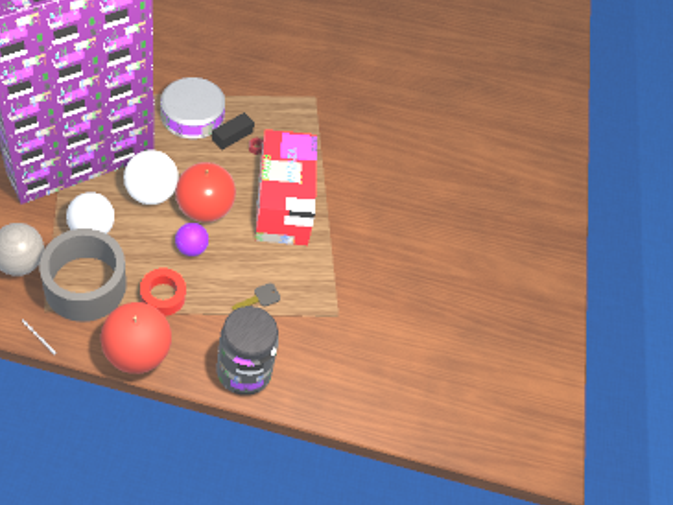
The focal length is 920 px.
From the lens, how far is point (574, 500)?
1007 millimetres

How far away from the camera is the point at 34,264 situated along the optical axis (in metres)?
1.013

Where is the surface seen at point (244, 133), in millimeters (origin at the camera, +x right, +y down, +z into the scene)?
(-119, -155, 1190)

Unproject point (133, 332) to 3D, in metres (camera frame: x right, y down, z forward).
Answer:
(-0.210, 0.085, 0.947)

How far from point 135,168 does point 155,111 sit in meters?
0.158

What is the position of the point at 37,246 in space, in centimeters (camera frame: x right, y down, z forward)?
(-33.8, -0.5, 101.0)

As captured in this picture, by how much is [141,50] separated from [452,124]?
0.464 m

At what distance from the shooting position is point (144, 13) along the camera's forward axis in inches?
37.32

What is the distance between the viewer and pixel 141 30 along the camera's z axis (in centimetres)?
96.5

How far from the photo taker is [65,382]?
5.714 ft

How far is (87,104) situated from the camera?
3.315 ft

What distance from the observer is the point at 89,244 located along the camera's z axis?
1039 millimetres

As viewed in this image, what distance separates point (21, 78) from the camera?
36.24 inches

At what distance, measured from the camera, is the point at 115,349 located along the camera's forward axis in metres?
0.948
